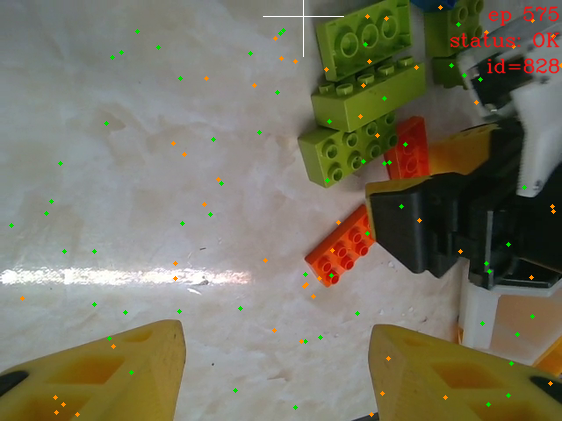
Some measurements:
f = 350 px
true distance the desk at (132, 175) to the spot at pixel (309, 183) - 11.4 cm
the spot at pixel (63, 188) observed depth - 16.2 cm
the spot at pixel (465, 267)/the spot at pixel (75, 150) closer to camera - The spot at pixel (75, 150)
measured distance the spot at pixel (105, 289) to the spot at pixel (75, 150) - 7.8 cm
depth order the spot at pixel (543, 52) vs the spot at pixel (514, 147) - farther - The spot at pixel (514, 147)
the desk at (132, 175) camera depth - 17.5 cm
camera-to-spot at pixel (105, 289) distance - 19.0 cm
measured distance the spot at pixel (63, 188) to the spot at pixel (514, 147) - 23.8 cm
